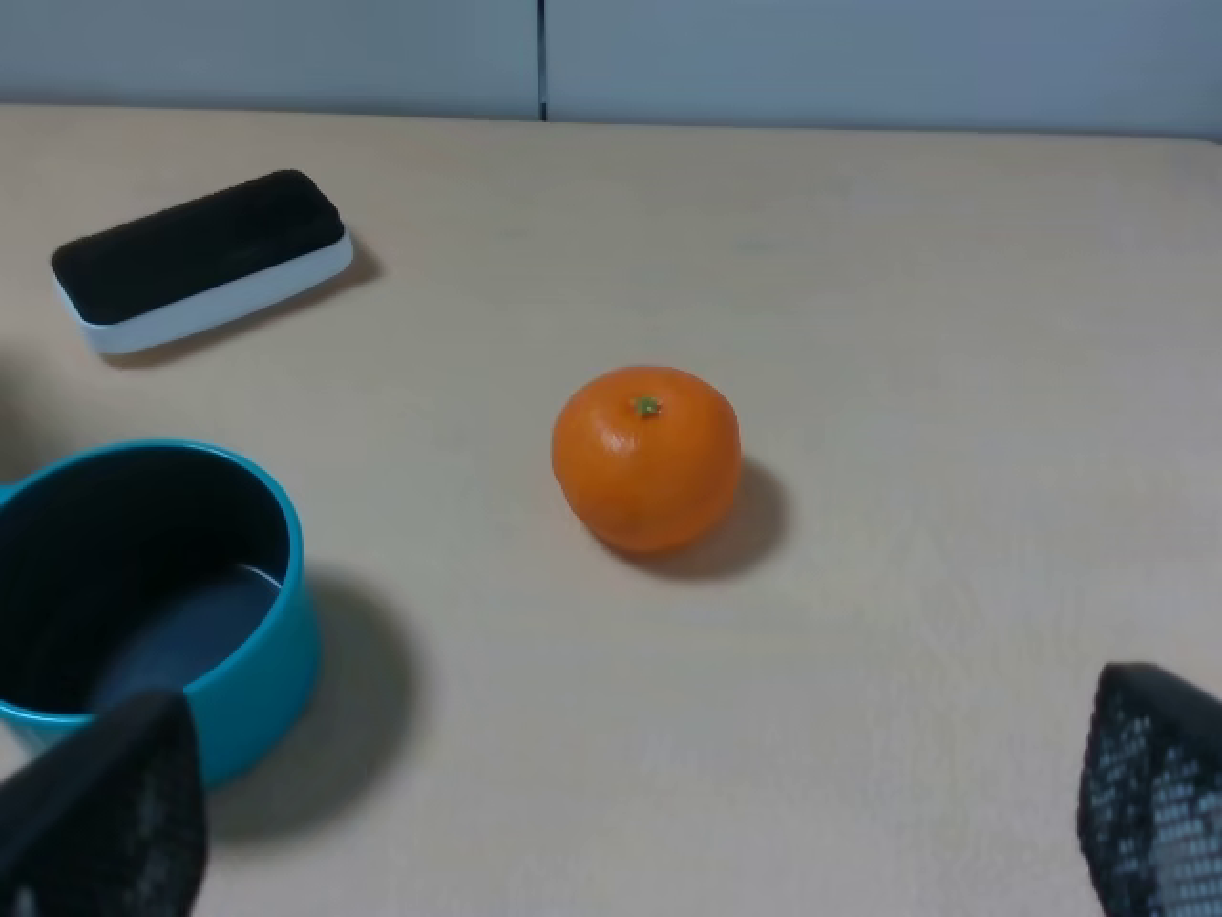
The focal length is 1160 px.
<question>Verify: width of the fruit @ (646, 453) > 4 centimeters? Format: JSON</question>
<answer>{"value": true}</answer>
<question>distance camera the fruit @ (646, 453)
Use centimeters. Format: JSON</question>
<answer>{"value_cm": 39.3}</answer>
